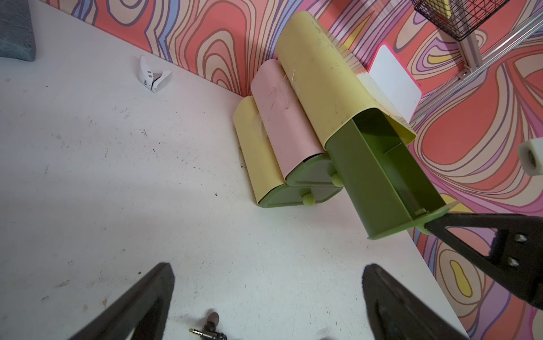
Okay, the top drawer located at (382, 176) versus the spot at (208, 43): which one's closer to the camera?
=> the top drawer located at (382, 176)
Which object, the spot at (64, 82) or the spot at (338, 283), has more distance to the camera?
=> the spot at (338, 283)
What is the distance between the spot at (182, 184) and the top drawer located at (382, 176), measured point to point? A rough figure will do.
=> roughly 251 mm
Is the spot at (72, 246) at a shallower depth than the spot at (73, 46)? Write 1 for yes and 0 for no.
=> 1
